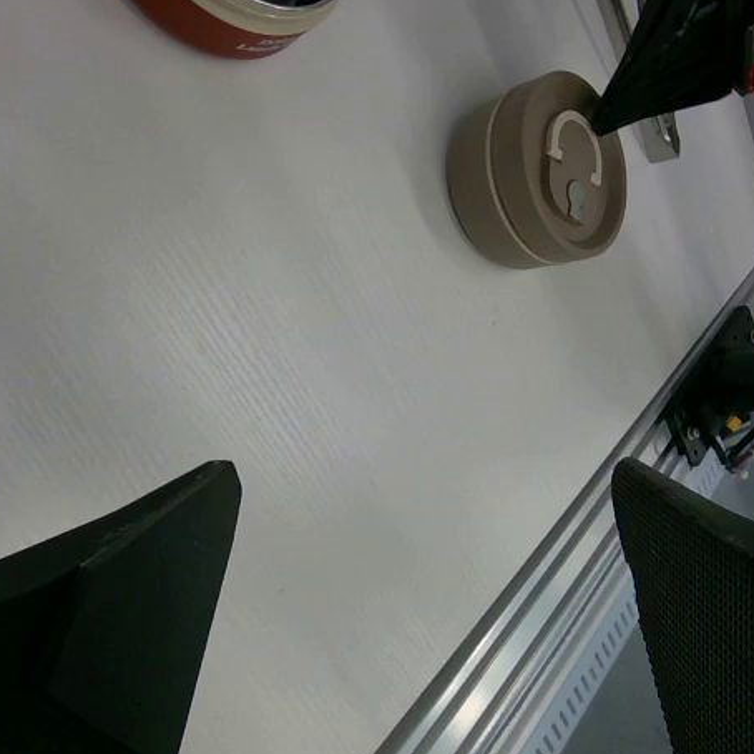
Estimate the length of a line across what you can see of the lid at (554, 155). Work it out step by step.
Actual span: about 11.0 cm
Edge pixels: (530, 82), (589, 257)
Apparent span = sqrt((589 - 530)^2 + (257 - 82)^2) = 185 px
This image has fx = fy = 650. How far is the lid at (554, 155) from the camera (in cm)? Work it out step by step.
Depth = focal length * actual span / apparent span = 650 * 11.0 / 185 = 38.6 cm
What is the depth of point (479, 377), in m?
0.431
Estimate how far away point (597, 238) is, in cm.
42.4
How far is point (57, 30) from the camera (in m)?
0.270
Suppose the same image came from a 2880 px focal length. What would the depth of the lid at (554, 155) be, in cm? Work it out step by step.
Depth = focal length * actual span / apparent span = 2880 * 11.0 / 185 = 171.2 cm
